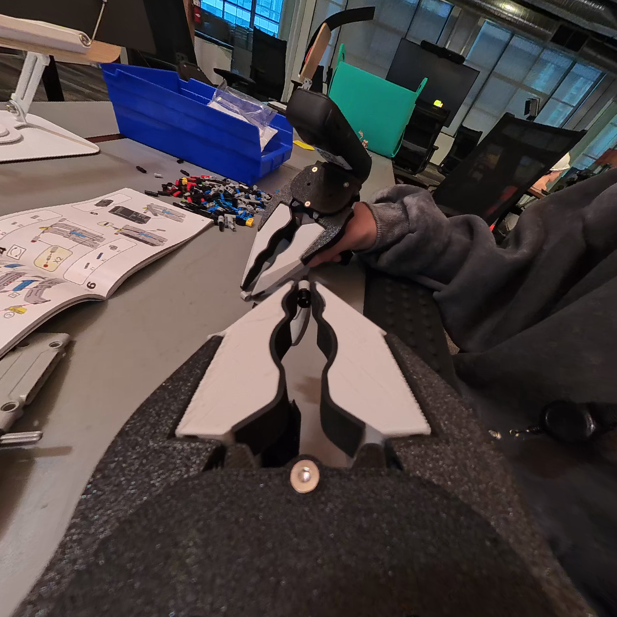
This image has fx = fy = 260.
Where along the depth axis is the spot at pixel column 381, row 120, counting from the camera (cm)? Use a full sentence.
The spot at pixel column 381, row 120 sits 119 cm from the camera.
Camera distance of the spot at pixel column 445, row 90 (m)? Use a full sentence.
In this image, the depth of the spot at pixel column 445, row 90 is roughly 4.68 m.
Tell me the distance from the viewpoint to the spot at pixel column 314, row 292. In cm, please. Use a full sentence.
Looking through the camera, the spot at pixel column 314, row 292 is about 13 cm away.
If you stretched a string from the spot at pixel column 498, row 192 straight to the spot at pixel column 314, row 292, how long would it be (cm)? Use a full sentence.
Going straight from the spot at pixel column 498, row 192 to the spot at pixel column 314, row 292 covers 130 cm.
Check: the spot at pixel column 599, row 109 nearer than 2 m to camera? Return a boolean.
false
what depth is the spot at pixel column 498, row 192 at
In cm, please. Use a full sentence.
The spot at pixel column 498, row 192 lies at roughly 106 cm from the camera.
